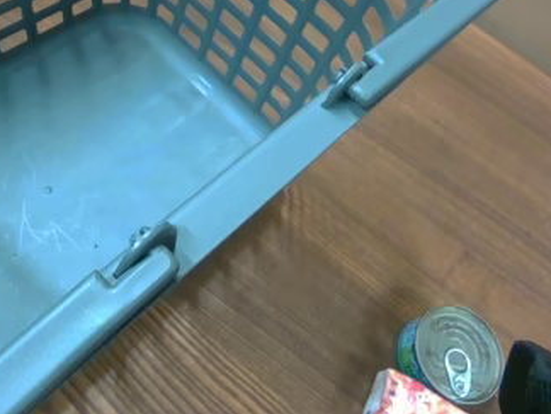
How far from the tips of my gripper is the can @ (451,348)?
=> about 38.9cm
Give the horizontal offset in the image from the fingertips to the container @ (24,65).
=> 17.0cm to the left
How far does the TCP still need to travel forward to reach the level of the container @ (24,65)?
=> about 38.7cm
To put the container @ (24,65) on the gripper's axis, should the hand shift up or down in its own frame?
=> down
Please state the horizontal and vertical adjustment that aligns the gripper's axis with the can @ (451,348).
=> 17.5cm to the right, 23.5cm down
